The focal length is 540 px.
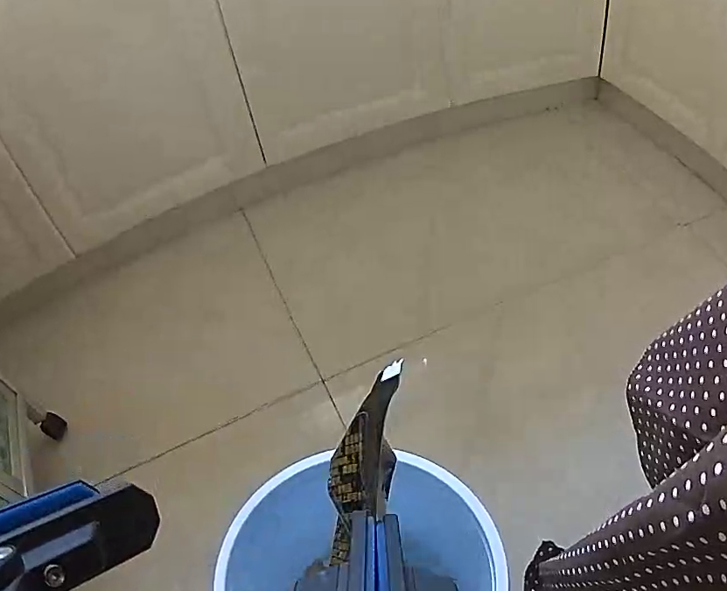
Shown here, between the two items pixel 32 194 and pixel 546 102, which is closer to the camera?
pixel 32 194

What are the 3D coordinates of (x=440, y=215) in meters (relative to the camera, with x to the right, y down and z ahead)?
(0.147, -0.156, 1.034)

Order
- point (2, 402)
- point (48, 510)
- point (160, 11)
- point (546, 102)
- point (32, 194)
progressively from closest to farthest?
point (48, 510), point (2, 402), point (160, 11), point (32, 194), point (546, 102)

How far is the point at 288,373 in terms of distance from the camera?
842 millimetres

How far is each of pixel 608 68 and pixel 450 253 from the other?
717 millimetres

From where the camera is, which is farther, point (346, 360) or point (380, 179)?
point (380, 179)

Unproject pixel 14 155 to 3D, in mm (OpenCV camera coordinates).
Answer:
(-610, -278, 796)

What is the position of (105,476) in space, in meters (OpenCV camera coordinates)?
(-0.417, 0.274, 0.760)

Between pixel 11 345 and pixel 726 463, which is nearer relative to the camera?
pixel 726 463

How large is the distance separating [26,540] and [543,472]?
70.1 centimetres

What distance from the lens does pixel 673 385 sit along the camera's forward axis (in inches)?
11.42

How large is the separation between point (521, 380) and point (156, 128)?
0.760 meters

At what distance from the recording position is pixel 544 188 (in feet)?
3.485

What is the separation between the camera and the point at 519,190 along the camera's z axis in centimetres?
106.4

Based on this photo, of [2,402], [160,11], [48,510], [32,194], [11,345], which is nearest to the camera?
[48,510]

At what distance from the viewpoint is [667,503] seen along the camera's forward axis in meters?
0.177

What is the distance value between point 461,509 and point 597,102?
122.8 centimetres

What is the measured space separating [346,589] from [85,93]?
3.085 feet

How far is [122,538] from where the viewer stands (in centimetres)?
11.6

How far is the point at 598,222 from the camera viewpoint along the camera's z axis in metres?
0.986

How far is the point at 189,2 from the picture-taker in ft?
2.520

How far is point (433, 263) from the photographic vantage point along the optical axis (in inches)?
37.69

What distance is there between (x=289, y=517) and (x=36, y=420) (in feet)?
1.872
